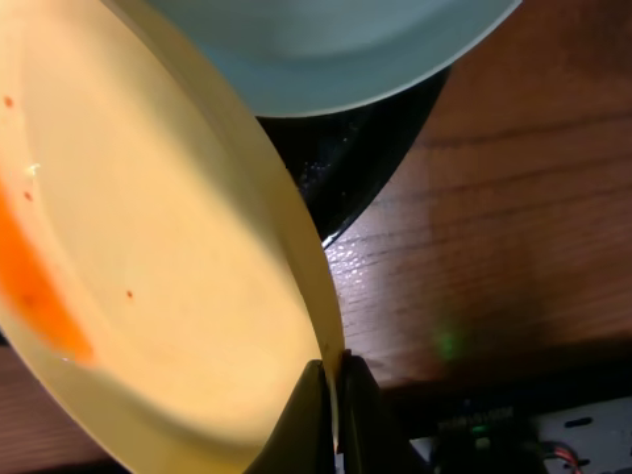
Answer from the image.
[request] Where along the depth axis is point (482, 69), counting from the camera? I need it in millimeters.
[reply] About 169 mm from the camera.
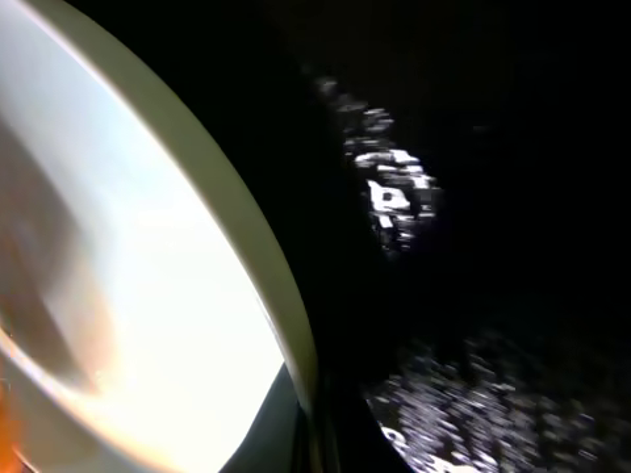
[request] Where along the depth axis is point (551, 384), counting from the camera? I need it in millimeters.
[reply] About 75 mm from the camera.
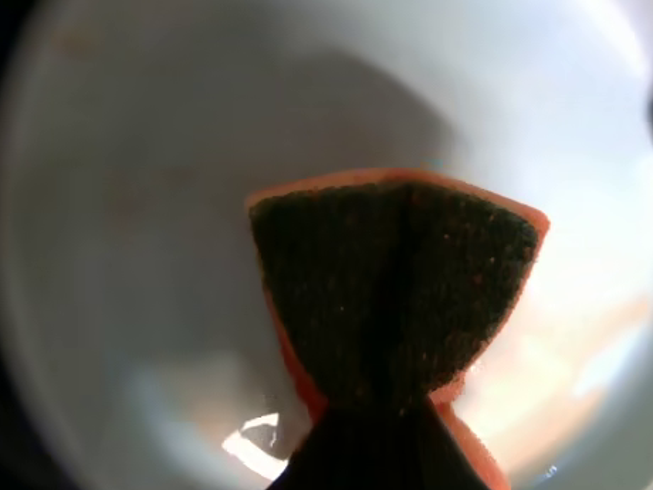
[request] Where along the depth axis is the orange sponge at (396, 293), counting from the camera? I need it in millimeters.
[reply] About 83 mm from the camera.
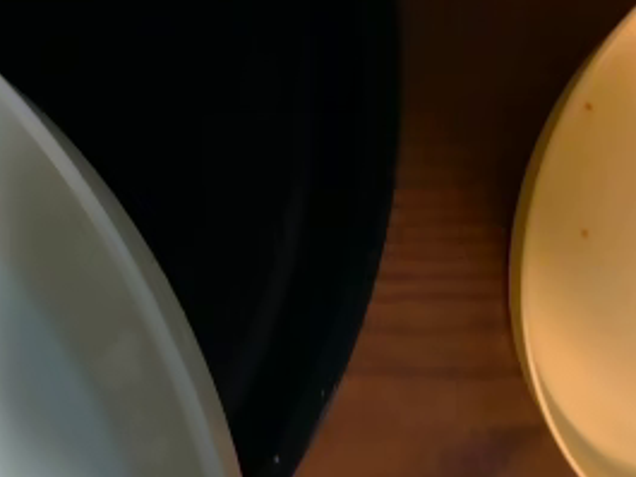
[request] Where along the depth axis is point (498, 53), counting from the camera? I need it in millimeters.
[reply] About 230 mm from the camera.
